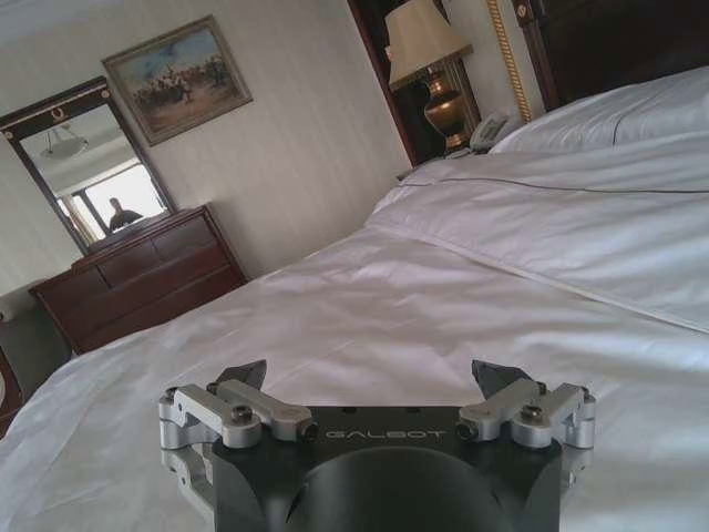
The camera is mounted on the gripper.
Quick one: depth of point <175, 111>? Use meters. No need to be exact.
3.01
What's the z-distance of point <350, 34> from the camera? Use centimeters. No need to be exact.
321
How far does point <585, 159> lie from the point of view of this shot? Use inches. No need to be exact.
32
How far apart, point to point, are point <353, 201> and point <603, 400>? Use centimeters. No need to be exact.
313
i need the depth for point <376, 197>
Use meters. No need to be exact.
3.49
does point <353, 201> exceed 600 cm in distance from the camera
no
